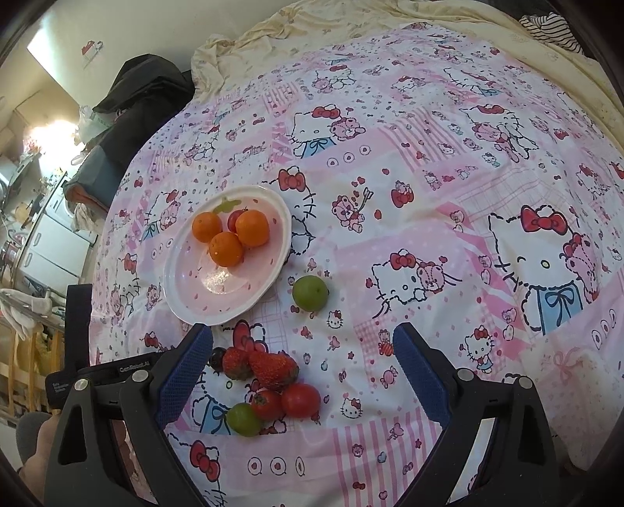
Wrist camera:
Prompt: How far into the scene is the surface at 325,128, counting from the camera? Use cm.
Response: 32.3 cm

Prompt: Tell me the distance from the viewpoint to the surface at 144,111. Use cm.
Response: 71.4 cm

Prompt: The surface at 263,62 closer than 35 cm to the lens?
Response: no

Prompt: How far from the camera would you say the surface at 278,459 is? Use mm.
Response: 151 mm

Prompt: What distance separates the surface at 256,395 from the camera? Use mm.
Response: 171 mm

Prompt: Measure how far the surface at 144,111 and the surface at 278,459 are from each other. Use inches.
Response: 46.3 in

